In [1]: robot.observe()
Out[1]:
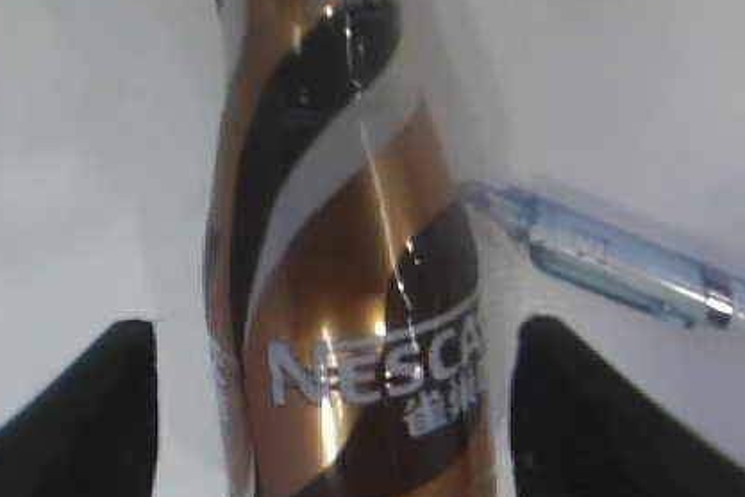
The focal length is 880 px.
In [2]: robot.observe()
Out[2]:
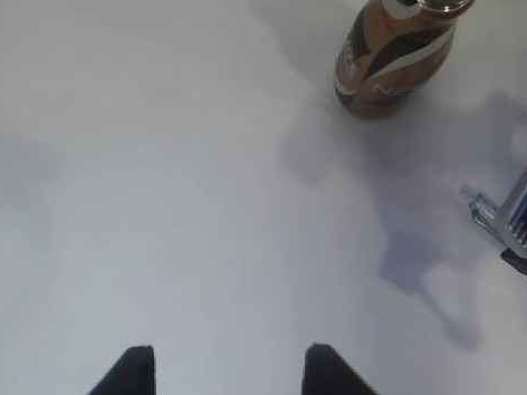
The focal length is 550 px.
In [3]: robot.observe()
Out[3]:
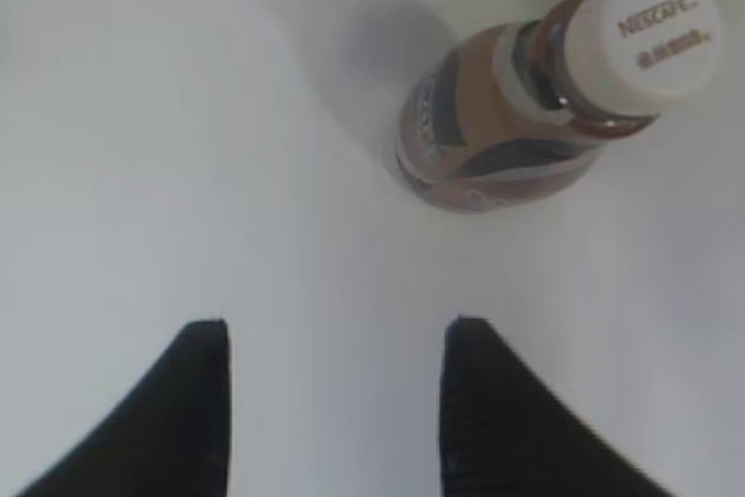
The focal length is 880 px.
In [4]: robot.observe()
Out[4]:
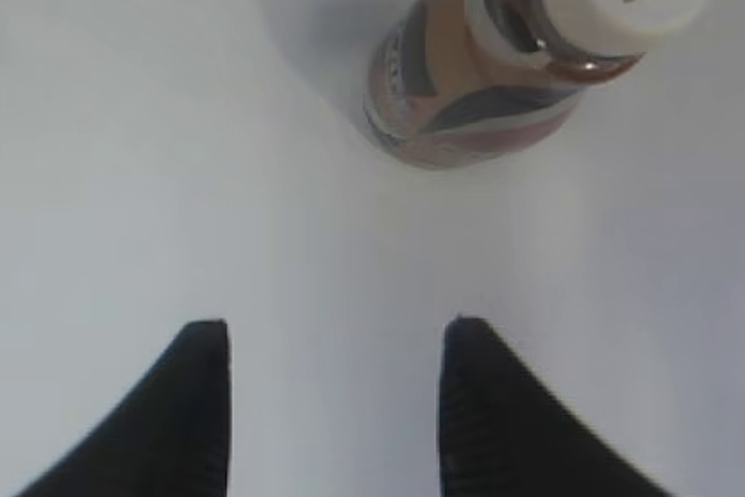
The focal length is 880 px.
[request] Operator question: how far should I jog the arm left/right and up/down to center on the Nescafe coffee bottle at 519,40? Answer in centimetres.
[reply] right 4.5 cm and up 2.2 cm
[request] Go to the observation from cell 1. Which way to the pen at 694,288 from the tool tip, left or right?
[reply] right
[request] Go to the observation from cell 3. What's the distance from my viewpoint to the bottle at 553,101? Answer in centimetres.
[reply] 22.4 cm
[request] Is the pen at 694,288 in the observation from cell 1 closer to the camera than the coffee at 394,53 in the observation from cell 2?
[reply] yes
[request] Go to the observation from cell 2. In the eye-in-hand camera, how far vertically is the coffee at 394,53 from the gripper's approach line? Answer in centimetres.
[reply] up 6.1 cm
